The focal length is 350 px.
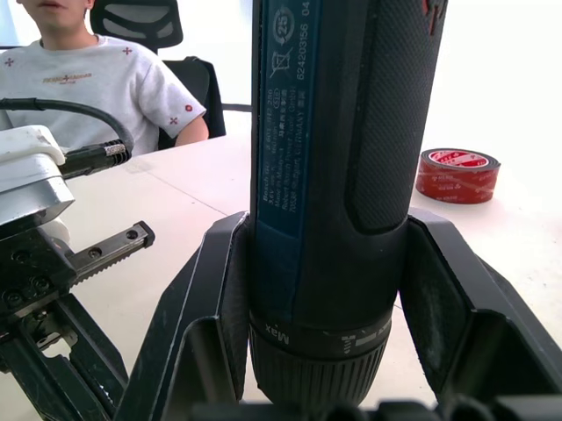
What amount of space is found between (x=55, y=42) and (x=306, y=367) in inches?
38.94

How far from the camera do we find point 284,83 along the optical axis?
0.206 feet

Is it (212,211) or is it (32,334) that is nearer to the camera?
(32,334)

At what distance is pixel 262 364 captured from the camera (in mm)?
90

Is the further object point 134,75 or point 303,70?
point 134,75

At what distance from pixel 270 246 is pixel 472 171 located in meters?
0.42

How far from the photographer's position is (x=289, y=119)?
0.209 ft

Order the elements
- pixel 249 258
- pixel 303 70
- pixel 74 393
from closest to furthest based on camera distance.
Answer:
pixel 303 70 → pixel 249 258 → pixel 74 393

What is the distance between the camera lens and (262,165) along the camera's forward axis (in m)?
0.07

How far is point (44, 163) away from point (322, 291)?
12.2 cm

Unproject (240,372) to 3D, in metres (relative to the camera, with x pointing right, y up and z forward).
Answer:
(-0.008, -0.033, 0.069)

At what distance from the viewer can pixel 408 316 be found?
8.0 centimetres

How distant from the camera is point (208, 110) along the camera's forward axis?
100.3 centimetres

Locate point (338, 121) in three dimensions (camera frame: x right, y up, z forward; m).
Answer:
(0.010, 0.015, 0.061)

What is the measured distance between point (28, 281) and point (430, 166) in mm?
438

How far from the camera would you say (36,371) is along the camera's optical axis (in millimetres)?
123

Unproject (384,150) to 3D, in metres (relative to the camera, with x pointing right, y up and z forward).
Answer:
(0.019, 0.010, 0.063)

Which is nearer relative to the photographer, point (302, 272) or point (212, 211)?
point (302, 272)

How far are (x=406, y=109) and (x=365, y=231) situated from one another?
0.94 inches

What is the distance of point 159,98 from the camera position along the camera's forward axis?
846mm

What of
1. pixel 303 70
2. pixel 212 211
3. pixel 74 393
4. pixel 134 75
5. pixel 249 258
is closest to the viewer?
pixel 303 70

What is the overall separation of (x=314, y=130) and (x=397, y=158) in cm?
1.7

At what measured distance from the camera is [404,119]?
6.3 cm
